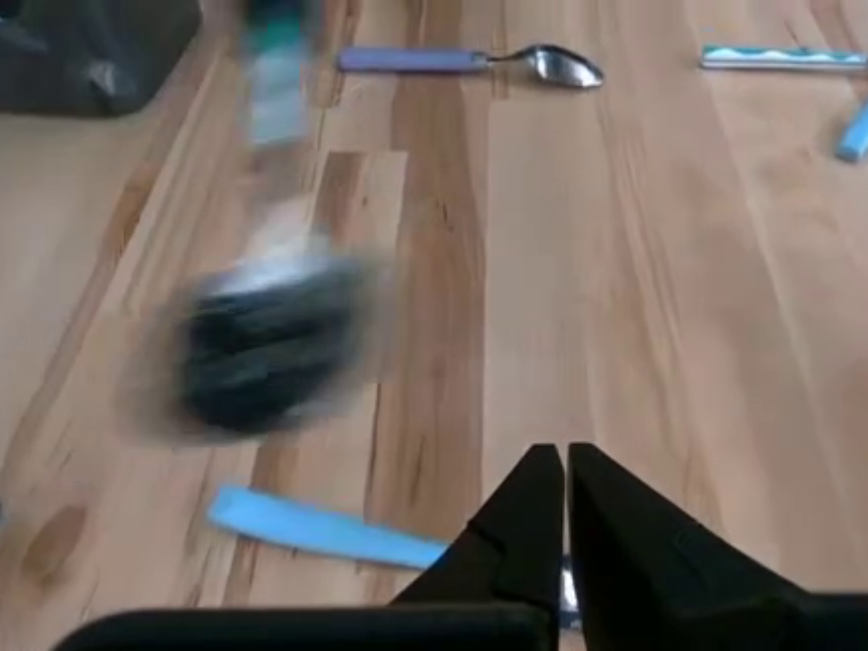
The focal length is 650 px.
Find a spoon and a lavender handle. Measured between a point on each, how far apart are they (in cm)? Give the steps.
Spoon: pixel (563, 68), depth ≈ 39.0 cm
Lavender handle: pixel (360, 58), depth ≈ 40.2 cm
Offset across the image ≈ 12.6 cm
Depth offset = 40.2 - 39.0 = 1.2 cm
Total distance = sqrt(offset across the image^2 + depth offset^2) = sqrt(12.6^2 + 1.2^2) = 12.7 cm
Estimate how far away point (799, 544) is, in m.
0.235
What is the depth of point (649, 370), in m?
0.276
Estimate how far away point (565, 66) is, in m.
0.390
